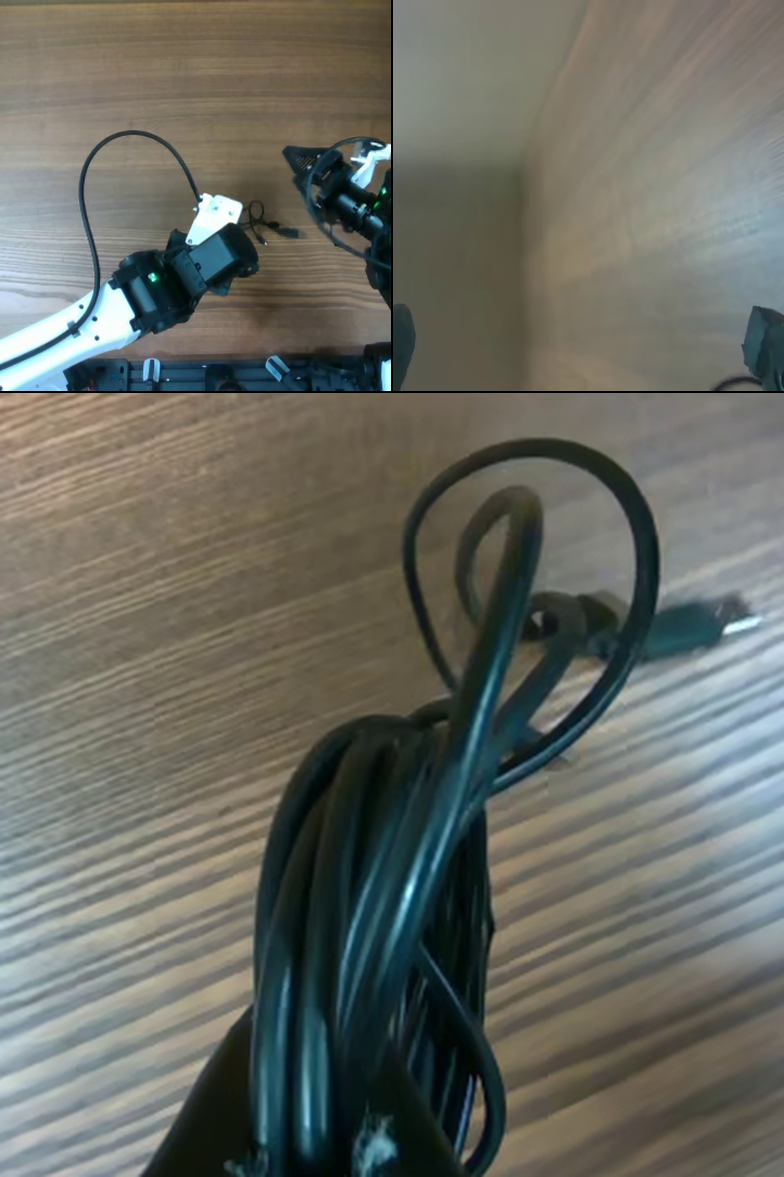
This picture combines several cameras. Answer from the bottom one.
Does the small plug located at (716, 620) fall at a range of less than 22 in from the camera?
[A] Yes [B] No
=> [A]
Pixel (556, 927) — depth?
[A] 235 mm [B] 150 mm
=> [A]
